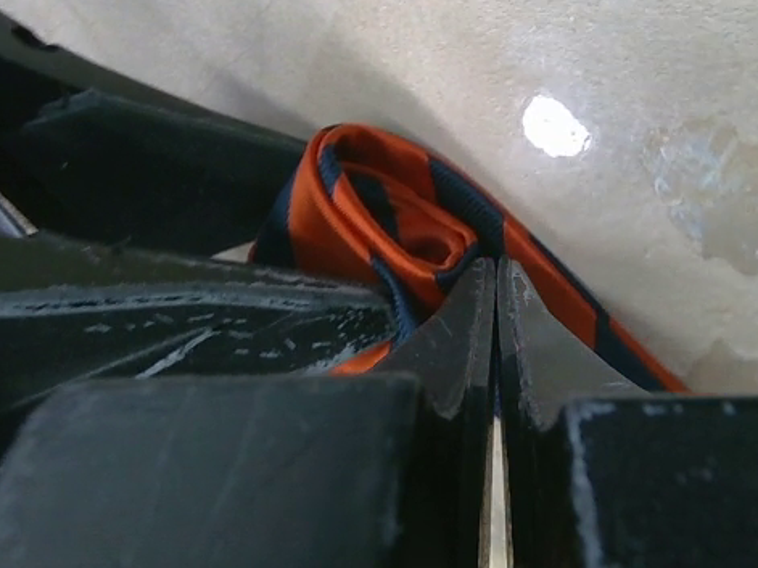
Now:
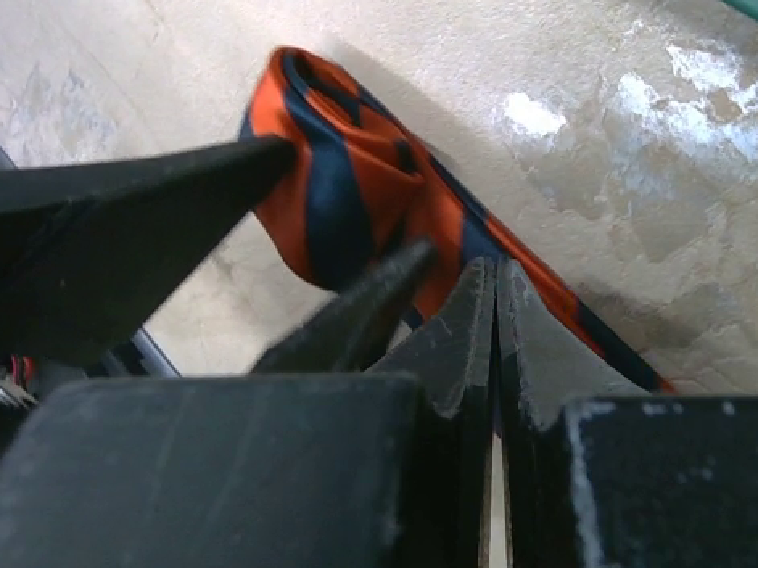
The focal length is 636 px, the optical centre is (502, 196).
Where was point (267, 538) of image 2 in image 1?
on the gripper
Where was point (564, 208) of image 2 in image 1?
[712, 255]
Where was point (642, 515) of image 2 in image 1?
on the gripper
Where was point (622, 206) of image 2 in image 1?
out of view
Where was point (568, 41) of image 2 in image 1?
out of view
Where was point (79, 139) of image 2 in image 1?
out of view
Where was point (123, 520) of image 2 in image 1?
on the gripper
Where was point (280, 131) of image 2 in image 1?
moved
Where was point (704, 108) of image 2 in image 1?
out of view
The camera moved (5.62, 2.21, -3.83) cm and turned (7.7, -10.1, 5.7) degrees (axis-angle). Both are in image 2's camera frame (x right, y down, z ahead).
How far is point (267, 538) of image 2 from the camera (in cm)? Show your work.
In image 1: it moves with the camera, so can't triangulate
Estimated depth ≈ 2.9 cm
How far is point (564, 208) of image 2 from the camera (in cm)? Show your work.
In image 1: (712, 255)
Lens distortion: small
Corrected for the turn = (712, 255) rotated by (-7.7, 10.1, -5.7) degrees = (862, 322)
Shift in x = 862 - 564 = 298 px
Pixels from centre = 862 - 502 = 360 px
Depth = (focal length * move right - pixels from centre * move ahead) / shift = (636 * 5.62 - 360 * (-3.83)) / 298 = (3574.32 - (-1378.8)) / 298 = 4953.12 / 298 = 16.6 cm
